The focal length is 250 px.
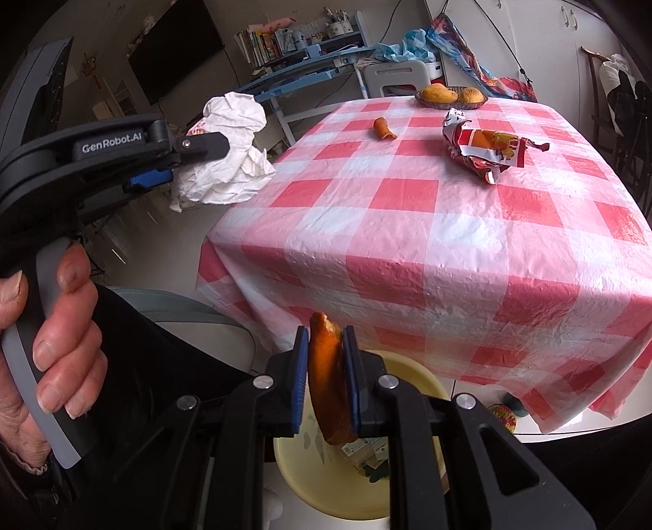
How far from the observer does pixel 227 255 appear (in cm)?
26.2

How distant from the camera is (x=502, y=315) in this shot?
145 mm

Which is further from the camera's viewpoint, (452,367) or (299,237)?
(452,367)

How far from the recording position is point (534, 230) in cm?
13.3

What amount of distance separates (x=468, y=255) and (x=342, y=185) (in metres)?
0.150

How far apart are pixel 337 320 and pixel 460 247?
0.549 ft

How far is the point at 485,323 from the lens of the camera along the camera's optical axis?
6.39 inches

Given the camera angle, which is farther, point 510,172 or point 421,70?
point 421,70

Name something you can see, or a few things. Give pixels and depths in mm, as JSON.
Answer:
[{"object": "red-checked tablecloth", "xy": [428, 212], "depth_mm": 180}, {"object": "torn red snack wrapper", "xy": [484, 149], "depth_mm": 183}, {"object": "pale yellow trash basin", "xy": [412, 371], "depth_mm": 273}]

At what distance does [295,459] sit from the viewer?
0.257m

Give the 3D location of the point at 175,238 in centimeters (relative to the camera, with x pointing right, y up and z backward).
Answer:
(-98.2, 23.0, -142.1)

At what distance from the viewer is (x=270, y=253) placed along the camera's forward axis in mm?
216

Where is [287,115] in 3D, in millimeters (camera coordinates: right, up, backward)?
(-265, 1105, -1488)

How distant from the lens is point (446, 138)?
222 mm

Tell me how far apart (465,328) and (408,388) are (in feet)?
0.469

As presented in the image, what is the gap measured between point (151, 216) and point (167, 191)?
405 mm

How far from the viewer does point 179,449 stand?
0.139 ft

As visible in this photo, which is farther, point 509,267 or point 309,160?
point 309,160
